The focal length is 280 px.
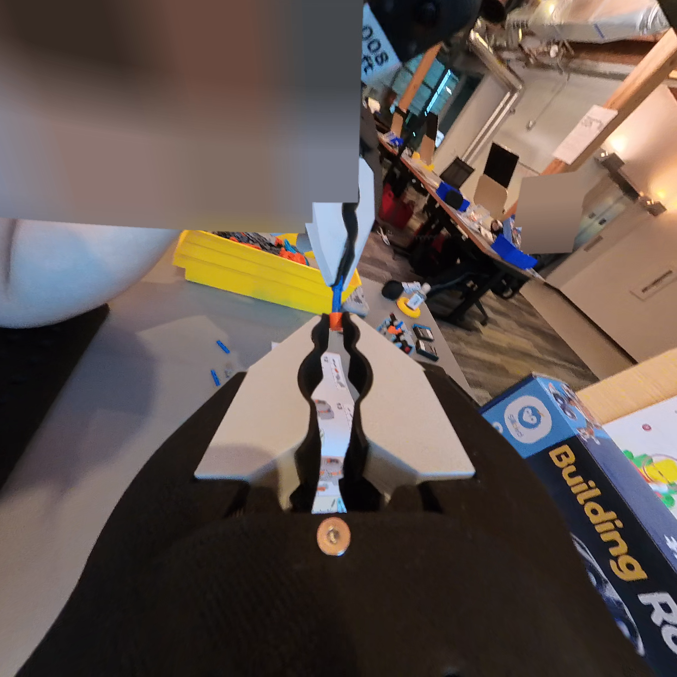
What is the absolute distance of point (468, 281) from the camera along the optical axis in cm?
274.9

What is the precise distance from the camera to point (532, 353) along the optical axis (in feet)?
10.353

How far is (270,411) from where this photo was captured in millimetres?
80

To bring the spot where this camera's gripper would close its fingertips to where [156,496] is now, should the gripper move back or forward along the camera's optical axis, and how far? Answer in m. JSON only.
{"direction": "back", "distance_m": 0.093}

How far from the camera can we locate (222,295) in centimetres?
47.3

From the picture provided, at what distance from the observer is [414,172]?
296.3 cm

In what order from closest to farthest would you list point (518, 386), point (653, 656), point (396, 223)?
point (653, 656) → point (518, 386) → point (396, 223)

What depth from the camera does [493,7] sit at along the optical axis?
7.031 feet

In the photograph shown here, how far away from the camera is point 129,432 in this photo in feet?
0.930

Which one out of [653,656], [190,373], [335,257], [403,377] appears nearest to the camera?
[403,377]

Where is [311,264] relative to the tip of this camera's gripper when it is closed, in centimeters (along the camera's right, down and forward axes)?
(-5.9, -15.1, 48.0)

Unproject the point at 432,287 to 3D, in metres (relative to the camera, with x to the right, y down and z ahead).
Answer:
(0.836, -0.455, 2.516)

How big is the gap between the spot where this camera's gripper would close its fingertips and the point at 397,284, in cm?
60.2

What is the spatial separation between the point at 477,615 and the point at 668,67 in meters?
4.073

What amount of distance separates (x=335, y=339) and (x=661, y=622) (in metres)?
0.451

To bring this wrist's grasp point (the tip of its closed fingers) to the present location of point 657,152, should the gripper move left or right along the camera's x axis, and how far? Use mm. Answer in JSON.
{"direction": "right", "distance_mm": 5316}

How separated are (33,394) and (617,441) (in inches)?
22.66

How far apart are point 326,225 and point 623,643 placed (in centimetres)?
15.6

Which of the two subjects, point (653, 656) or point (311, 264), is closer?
point (653, 656)

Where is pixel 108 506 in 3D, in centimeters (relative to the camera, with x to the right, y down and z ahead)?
(-19.6, 14.3, 24.2)

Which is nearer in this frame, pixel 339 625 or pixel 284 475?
pixel 339 625

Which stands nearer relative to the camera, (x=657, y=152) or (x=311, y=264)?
(x=311, y=264)

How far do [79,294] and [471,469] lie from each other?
34.3cm

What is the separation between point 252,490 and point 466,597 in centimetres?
4.3

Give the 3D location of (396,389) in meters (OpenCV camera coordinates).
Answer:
(0.018, 0.016, 0.087)

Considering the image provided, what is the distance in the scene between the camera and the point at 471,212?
2526 mm

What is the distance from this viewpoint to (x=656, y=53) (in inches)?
89.73
